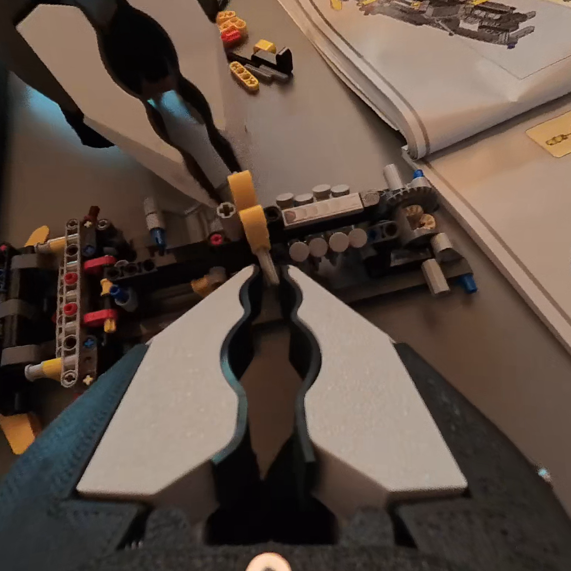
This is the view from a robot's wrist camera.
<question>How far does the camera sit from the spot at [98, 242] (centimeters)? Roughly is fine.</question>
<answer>19 cm.</answer>
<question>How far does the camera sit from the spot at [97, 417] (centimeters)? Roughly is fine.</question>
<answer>7 cm.</answer>
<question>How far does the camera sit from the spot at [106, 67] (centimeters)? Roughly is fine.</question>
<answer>16 cm.</answer>
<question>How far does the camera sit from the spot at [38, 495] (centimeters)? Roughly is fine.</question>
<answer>6 cm.</answer>
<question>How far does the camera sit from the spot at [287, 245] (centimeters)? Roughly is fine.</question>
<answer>16 cm.</answer>
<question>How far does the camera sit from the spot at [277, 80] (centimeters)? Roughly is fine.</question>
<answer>27 cm.</answer>
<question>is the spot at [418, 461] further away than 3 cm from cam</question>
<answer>Yes.</answer>
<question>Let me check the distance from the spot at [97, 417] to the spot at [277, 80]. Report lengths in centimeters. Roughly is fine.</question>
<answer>25 cm.</answer>
